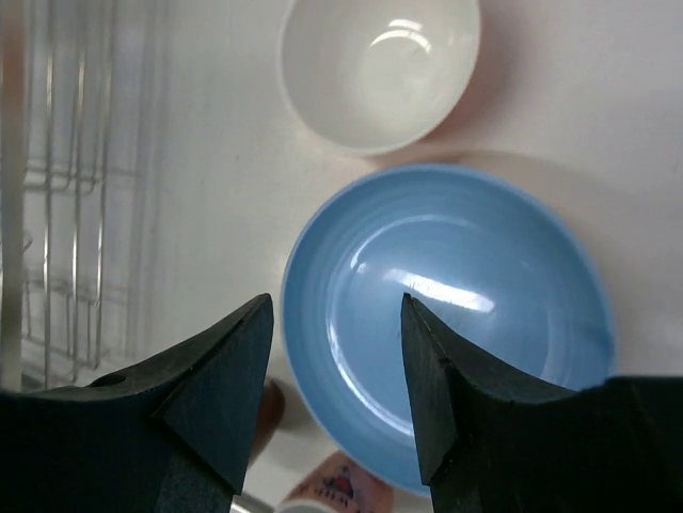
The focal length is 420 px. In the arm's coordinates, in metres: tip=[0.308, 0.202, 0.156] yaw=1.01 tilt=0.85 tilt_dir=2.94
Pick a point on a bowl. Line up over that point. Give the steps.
Bowl: at (449, 235)
Going straight down, the gripper lands at: (417, 267)
Gap right in the image: about 0.020 m
Gap up in the image: about 0.021 m
Image right, in the arm's axes = (cos(yaw), sin(yaw)) = (cos(1.01), sin(1.01)) = (0.532, 0.847)
Image up, in the arm's axes = (-sin(yaw), cos(yaw)) = (-0.847, 0.532)
Move = gap right * image right + gap up * image up = 0.020 * (0.532, 0.847) + 0.021 * (-0.847, 0.532) = (-0.007, 0.028) m
Target = tip + move = (0.308, 0.202) + (-0.007, 0.028) = (0.301, 0.230) m
Length of the move = sqrt((-0.007)^2 + 0.028^2) = 0.029 m
Lined up to begin with (within 0.02 m)? 0.029 >= 0.02, so no
